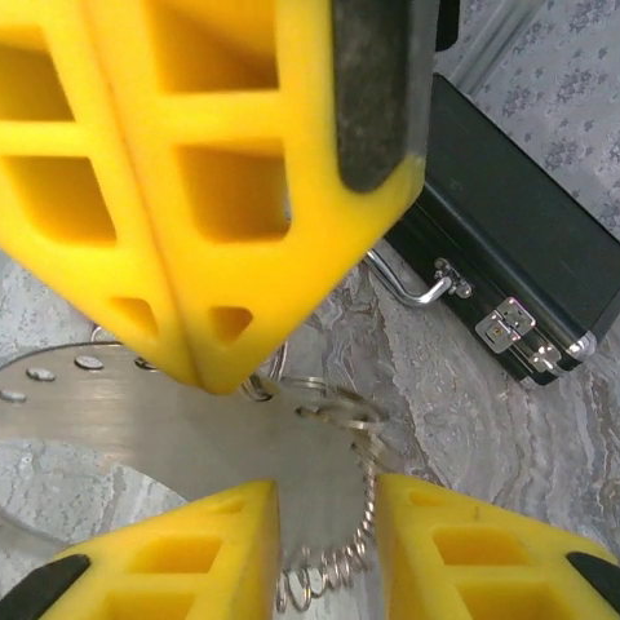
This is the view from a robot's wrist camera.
- lateral move to align with the chrome handle: 94 millimetres right
- the black case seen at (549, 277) horizontal offset from tool tip: 164 millimetres right
- the chrome handle distance from lens: 368 millimetres
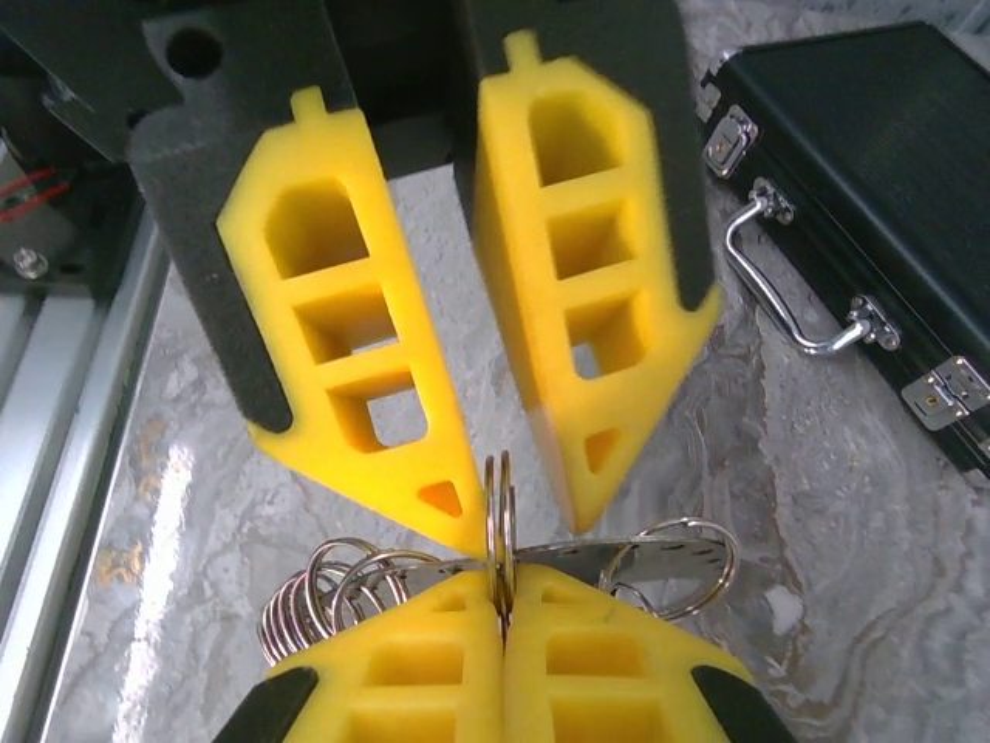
- lateral move to align with the black case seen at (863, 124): 222 millimetres right
- the black case distance from lens: 362 millimetres
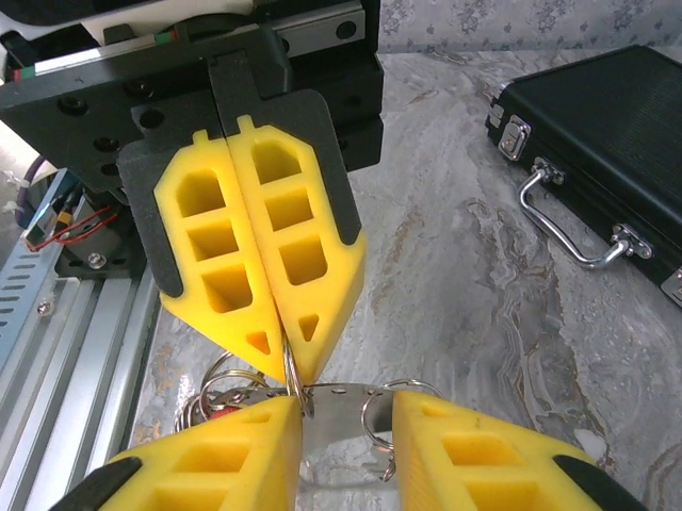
- lateral move to align with the black case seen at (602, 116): 237 millimetres right
- the black case distance from lens: 375 millimetres
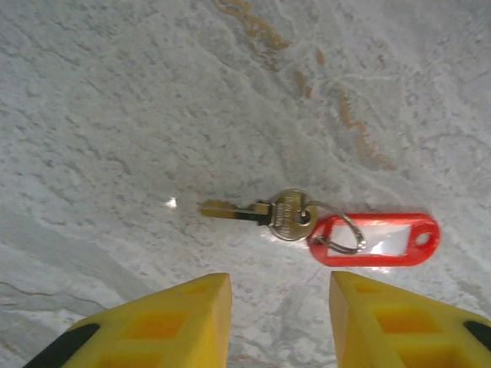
- lateral move to align with the key seen at (289, 219): 4 millimetres right
- the red plastic tag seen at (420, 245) distance from lens: 122 millimetres
